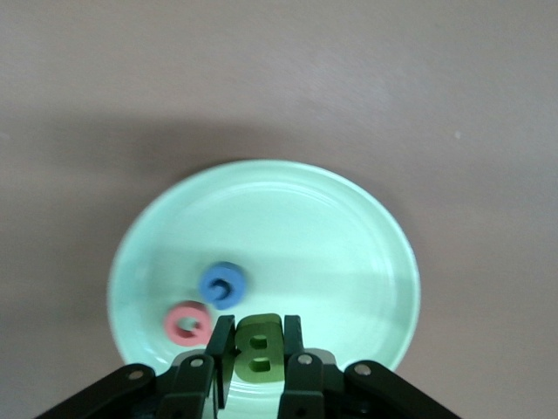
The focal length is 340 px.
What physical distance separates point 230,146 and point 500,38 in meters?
0.176

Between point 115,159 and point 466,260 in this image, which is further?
point 466,260

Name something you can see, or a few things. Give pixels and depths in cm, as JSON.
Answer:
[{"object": "mint plate", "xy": [261, 170], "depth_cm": 20.1}, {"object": "red round letter", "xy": [188, 325], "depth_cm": 23.8}]

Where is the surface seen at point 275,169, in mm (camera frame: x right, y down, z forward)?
(-4, -24, 200)

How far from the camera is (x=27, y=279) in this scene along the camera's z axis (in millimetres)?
227

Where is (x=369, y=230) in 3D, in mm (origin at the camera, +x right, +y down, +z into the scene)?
(57, 13, 220)

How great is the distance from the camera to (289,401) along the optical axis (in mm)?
89

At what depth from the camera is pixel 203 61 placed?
197mm

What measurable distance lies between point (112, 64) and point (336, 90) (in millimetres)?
133

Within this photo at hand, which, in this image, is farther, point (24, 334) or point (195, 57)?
point (24, 334)

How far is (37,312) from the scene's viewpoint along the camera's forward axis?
23.4cm

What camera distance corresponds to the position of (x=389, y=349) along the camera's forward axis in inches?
9.18

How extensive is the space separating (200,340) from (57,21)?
0.703 feet

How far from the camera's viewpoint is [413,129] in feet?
0.700

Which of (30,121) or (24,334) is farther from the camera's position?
(24,334)

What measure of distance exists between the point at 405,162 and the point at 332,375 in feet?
0.493

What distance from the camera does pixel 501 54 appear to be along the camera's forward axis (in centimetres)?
20.4

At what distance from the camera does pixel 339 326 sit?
0.798ft
